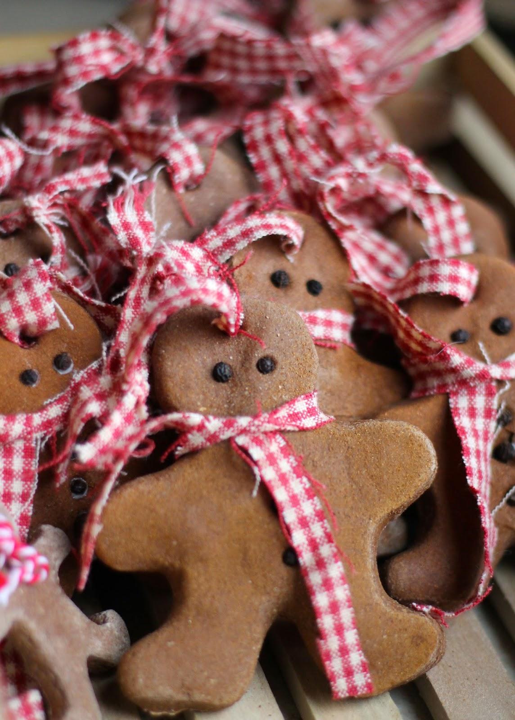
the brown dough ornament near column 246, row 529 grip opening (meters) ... 0.080
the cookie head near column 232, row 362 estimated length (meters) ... 0.033
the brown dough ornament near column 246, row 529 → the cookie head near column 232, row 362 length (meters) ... 0.034
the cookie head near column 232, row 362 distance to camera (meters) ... 0.231
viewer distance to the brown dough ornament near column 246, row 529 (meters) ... 0.226
